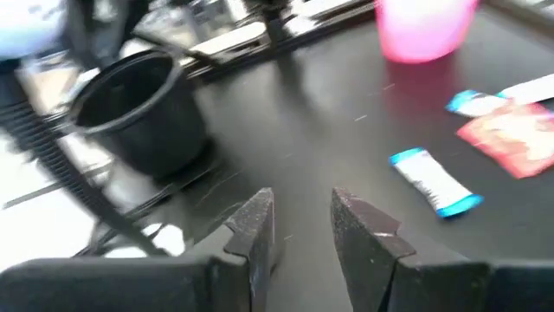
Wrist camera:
### To drag the red packet located at (511, 133) toward the centre of the photo, which way should it be pulled, right or left?
left

### If someone looks at this photo as it is, which side, right or left, should they search for the pink cup?
right

### If the gripper's lateral error is its position minus the pink cup's, with rightward positive in the camera view, is that error negative or positive?
negative

### With columns numbered from the left edge, is the column shift that would bring the red packet located at (511, 133) to the centre negative or positive?
negative

### Pulling a blind down over this picture from the top, which disappears first: the red packet located at (511, 133) or the pink cup?
the pink cup

